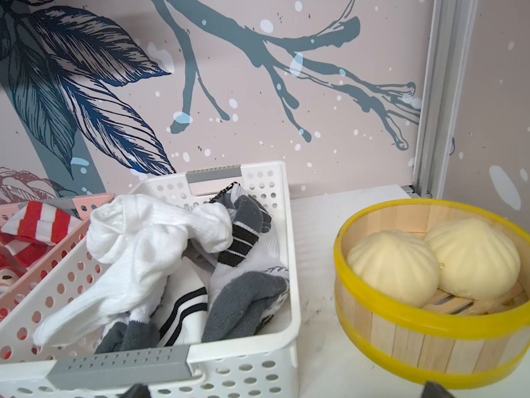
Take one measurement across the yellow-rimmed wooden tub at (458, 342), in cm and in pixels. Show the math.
Actual size ≈ 16.8 cm
Edge pixels: (423, 382), (456, 202)
Size in pixels = √((456 - 423)² + (382 - 202)²) = 183 px
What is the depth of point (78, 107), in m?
0.44
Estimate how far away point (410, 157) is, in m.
0.51
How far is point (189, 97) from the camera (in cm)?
44.7
